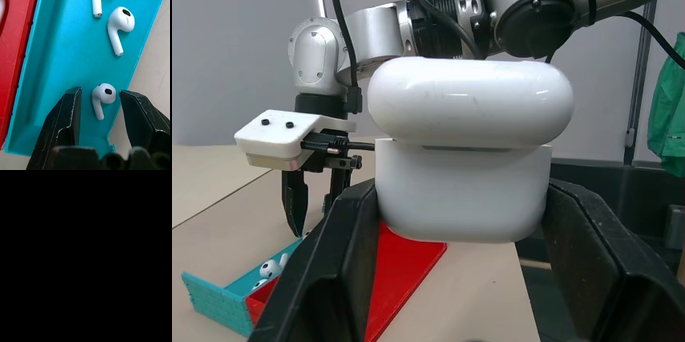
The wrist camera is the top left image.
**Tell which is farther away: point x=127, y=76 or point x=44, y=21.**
Point x=127, y=76.

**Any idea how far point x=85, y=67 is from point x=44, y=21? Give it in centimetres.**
4 centimeters.

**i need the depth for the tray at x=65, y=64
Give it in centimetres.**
10 centimeters.

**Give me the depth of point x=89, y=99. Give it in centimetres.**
11 centimeters.

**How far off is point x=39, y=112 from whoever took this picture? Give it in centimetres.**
11 centimeters.

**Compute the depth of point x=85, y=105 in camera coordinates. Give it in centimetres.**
11 centimeters.

